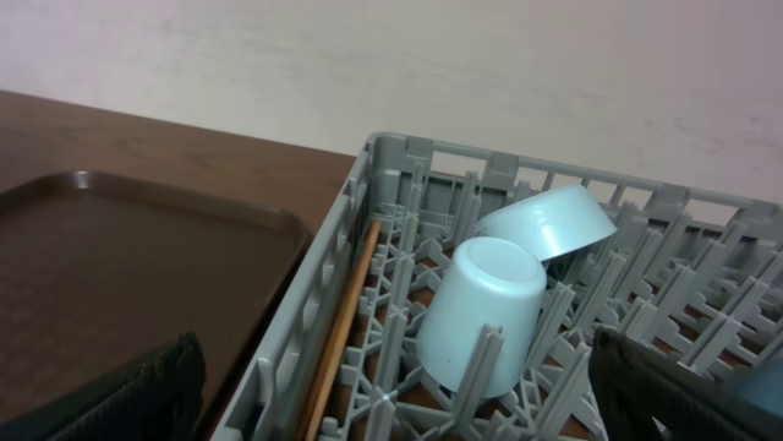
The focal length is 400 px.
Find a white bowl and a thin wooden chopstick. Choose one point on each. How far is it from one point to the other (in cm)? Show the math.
White bowl: at (556, 221), depth: about 30.0 cm
Thin wooden chopstick: at (335, 347), depth: about 27.6 cm
Difference in the image plane: about 18.6 cm
Depth difference = 30.0 - 27.6 = 2.4 cm
Straight-line distance = sqrt(difference in the image plane^2 + depth difference^2) = sqrt(18.6^2 + 2.4^2) = 18.8 cm
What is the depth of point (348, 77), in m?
0.564
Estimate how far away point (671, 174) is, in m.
0.562
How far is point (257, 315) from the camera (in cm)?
31.5
